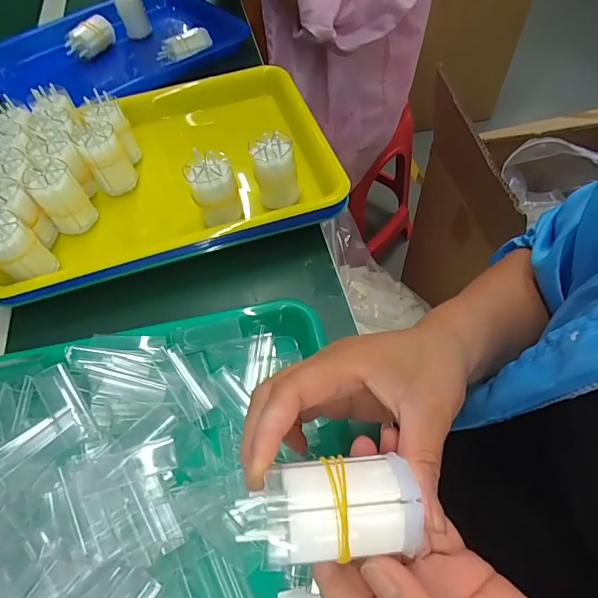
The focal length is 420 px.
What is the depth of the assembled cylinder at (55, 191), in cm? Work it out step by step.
Opposite edges: (34, 161), (85, 231)
Actual size ≈ 8.1 cm
Apparent size = sqrt((85 - 34)^2 + (231 - 161)^2) = 87 px
Distance = focal length * actual size / apparent size = 420 * 8.1 / 87 = 39.1 cm
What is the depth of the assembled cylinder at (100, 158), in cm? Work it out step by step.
Opposite edges: (80, 121), (123, 195)
Actual size ≈ 8.4 cm
Apparent size = sqrt((123 - 80)^2 + (195 - 121)^2) = 86 px
Distance = focal length * actual size / apparent size = 420 * 8.4 / 86 = 41.0 cm
